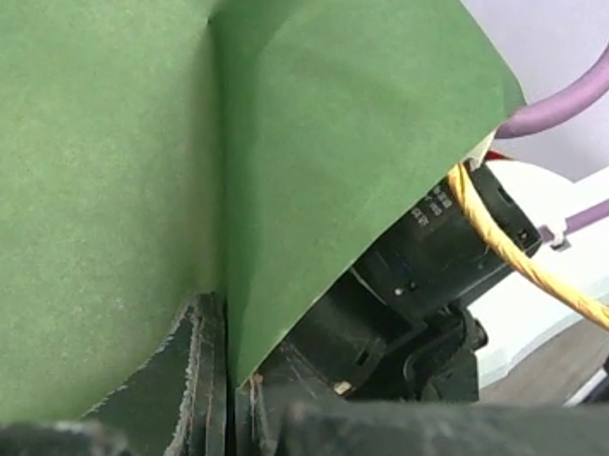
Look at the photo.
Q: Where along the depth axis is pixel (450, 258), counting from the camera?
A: Approx. 235 mm.
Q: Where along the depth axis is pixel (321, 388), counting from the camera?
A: Approx. 92 mm.
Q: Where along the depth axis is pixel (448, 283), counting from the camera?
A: Approx. 245 mm.
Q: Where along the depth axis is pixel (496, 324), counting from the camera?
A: Approx. 308 mm.
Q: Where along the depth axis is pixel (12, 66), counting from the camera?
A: Approx. 177 mm.
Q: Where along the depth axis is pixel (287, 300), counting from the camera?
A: Approx. 111 mm.
